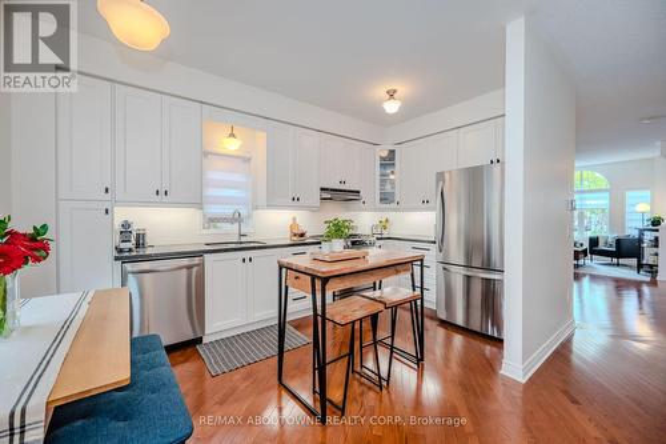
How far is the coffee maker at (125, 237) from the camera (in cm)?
270.1
